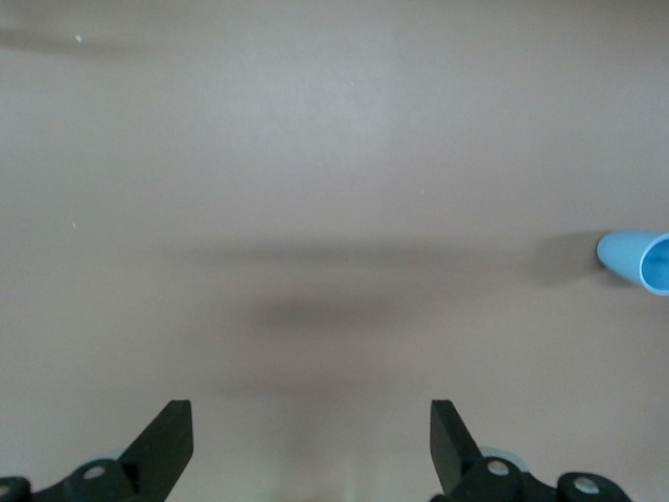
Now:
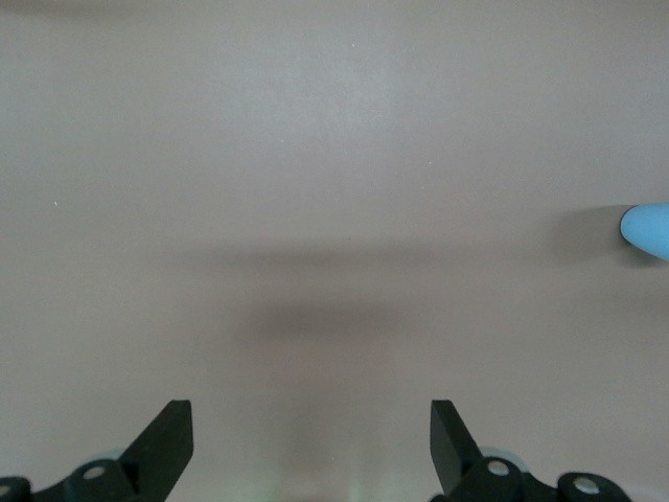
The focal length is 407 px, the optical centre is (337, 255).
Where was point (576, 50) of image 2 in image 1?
[557, 91]
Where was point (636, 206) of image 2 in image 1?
[610, 232]
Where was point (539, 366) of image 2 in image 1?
[522, 377]
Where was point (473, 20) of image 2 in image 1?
[464, 62]
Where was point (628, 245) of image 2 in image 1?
[603, 267]
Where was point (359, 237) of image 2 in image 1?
[357, 257]
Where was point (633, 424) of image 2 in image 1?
[608, 430]
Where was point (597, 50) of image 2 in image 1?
[576, 91]
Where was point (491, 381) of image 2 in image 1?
[478, 390]
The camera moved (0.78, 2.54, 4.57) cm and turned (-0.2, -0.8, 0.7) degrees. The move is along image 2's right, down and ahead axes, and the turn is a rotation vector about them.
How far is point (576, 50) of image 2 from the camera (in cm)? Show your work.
Match in image 1: (557, 91)
Lens distortion: small
With the camera's turn undone = (557, 91) rotated by (0.2, 0.8, -0.7) degrees = (563, 85)
Disparity in y = 85 - 50 = 35 px
Pixels from centre = 85 - 255 = -170 px
Depth = (focal length * move down - pixels from centre * move ahead) / disparity = (407 * 2.54 - (-170) * 4.57) / 35 = (1033.78 - (-776.9)) / 35 = 1810.68 / 35 = 51.7 cm
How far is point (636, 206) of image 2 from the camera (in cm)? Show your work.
Match in image 1: (610, 232)
Lens distortion: small
With the camera's turn undone = (610, 232) rotated by (0.2, 0.8, -0.7) degrees = (618, 227)
Disparity in y = 227 - 206 = 21 px
Pixels from centre = 227 - 255 = -28 px
Depth = (focal length * move down - pixels from centre * move ahead) / disparity = (407 * 2.54 - (-28) * 4.57) / 21 = (1033.78 - (-127.96)) / 21 = 1161.74 / 21 = 55.3 cm
